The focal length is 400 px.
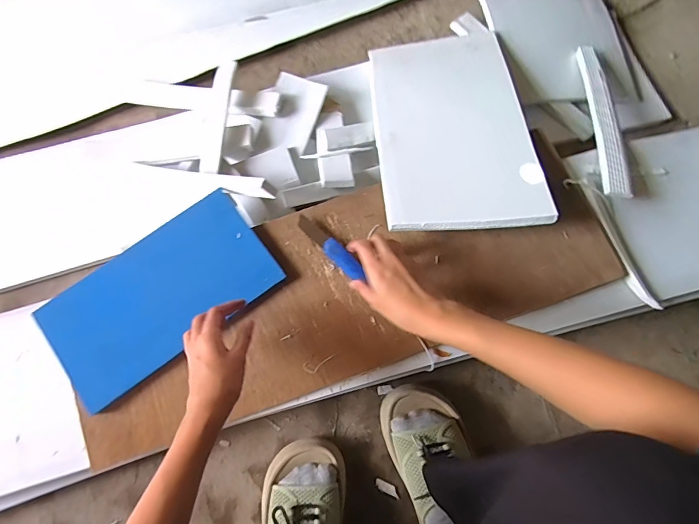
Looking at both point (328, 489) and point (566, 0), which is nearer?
point (328, 489)

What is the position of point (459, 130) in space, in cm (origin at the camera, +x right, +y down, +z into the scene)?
(15.1, -18.5, 58.9)

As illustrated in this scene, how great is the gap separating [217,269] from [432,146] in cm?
34.1

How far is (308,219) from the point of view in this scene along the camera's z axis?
0.533 metres

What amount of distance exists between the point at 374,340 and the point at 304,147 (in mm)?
308

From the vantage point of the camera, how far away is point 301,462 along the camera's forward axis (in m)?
0.515

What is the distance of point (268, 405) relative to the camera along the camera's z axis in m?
0.485

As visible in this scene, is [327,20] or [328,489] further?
[327,20]

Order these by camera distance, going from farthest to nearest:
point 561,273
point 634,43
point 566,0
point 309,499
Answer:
point 634,43, point 566,0, point 561,273, point 309,499

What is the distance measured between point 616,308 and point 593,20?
0.485 meters

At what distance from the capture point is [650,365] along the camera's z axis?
0.621m

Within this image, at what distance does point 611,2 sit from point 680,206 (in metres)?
0.403

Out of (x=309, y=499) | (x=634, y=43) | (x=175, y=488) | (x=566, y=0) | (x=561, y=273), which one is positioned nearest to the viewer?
(x=175, y=488)

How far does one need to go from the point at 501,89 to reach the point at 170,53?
1.729ft

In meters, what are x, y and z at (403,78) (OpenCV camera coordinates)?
(0.081, -0.286, 0.641)

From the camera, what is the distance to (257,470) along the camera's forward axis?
540 mm

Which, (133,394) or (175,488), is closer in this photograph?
(175,488)

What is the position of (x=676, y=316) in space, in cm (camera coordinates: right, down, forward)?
(46.7, 7.8, 63.9)

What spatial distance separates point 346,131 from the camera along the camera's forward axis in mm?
610

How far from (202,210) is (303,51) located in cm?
37.4

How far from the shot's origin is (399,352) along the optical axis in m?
0.510

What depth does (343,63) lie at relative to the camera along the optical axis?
2.324ft

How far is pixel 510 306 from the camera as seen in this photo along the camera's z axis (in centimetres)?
54.9
